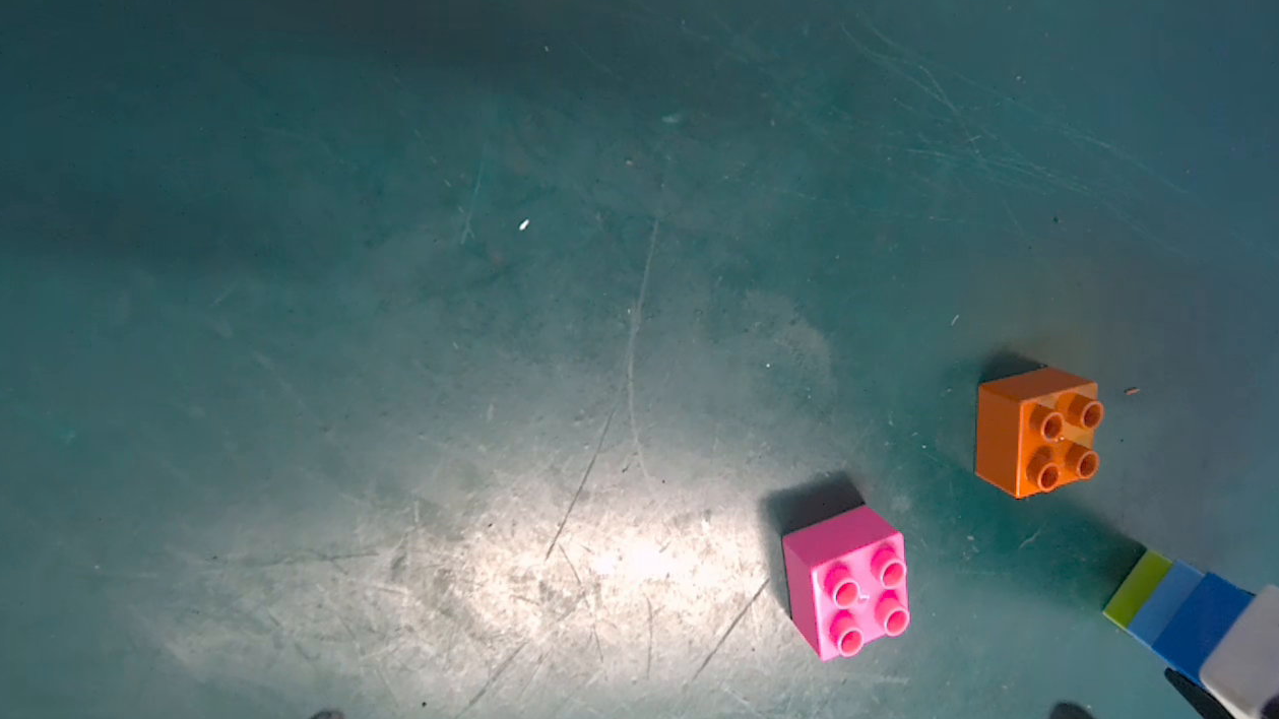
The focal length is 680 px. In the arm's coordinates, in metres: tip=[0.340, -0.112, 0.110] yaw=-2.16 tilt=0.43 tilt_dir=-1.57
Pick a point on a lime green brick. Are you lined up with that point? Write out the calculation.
Lime green brick: pixel (1152, 567)
Where the gripper would land: (575, 433)
Offset right in the image: about 0.219 m
Offset up in the image: about -0.081 m
Image right, in the arm's axes = (cos(yaw), sin(yaw)) = (cos(-2.16), sin(-2.16)) = (-0.556, -0.831)
Image up, in the arm's axes = (-sin(yaw), cos(yaw)) = (0.831, -0.556)
Move = offset right * image right + offset up * image up = 0.219 * (-0.556, -0.831) + (-0.081) * (0.831, -0.556) = (-0.189, -0.137) m
New position = tip + move = (0.340, -0.112) + (-0.189, -0.137) = (0.151, -0.249) m
Length of the move = sqrt((-0.189)^2 + (-0.137)^2) = 0.233 m
Lined up (within 0.02 m)? 0.233 >= 0.02, so no
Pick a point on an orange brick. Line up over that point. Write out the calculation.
Orange brick: pixel (1037, 410)
Where the gripper would land: (575, 433)
Offset right in the image: about 0.139 m
Offset up in the image: about -0.007 m (as if seen from straight overhead; perspective puts the point's pixel above the landing spot)
Image right, in the arm's axes = (cos(yaw), sin(yaw)) = (cos(-2.16), sin(-2.16)) = (-0.556, -0.831)
Image up, in the arm's axes = (-sin(yaw), cos(yaw)) = (0.831, -0.556)
Move = offset right * image right + offset up * image up = 0.139 * (-0.556, -0.831) + (-0.007) * (0.831, -0.556) = (-0.083, -0.112) m
New position = tip + move = (0.340, -0.112) + (-0.083, -0.112) = (0.257, -0.224) m
Length of the move = sqrt((-0.083)^2 + (-0.112)^2) = 0.139 m
Lined up before moving (within 0.02 m)? 0.139 >= 0.02, so no
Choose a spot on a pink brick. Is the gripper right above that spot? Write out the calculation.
Pink brick: pixel (847, 553)
Where the gripper would land: (575, 433)
Offset right in the image: about 0.074 m
Offset up in the image: about -0.039 m
Image right, in the arm's axes = (cos(yaw), sin(yaw)) = (cos(-2.16), sin(-2.16)) = (-0.556, -0.831)
Image up, in the arm's axes = (-sin(yaw), cos(yaw)) = (0.831, -0.556)
Move = offset right * image right + offset up * image up = 0.074 * (-0.556, -0.831) + (-0.039) * (0.831, -0.556) = (-0.074, -0.040) m
New position = tip + move = (0.340, -0.112) + (-0.074, -0.040) = (0.266, -0.152) m
Length of the move = sqrt((-0.074)^2 + (-0.040)^2) = 0.084 m
Lined up (within 0.02 m)? 0.084 >= 0.02, so no
